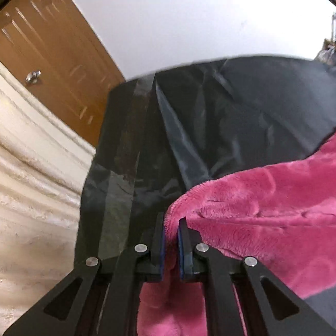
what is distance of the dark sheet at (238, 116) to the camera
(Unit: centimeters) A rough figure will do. approximately 24 centimetres
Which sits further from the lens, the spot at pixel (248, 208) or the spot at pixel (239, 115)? the spot at pixel (239, 115)
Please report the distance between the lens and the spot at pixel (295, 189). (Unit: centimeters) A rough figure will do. approximately 13 centimetres
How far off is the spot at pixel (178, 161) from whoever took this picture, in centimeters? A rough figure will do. approximately 23 centimetres
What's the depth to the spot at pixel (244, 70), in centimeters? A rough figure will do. approximately 28 centimetres
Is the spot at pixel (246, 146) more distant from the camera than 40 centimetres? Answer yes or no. no
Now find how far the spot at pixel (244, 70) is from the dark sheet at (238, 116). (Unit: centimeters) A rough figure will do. approximately 15 centimetres
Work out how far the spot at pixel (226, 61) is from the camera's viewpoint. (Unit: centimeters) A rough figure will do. approximately 31 centimetres
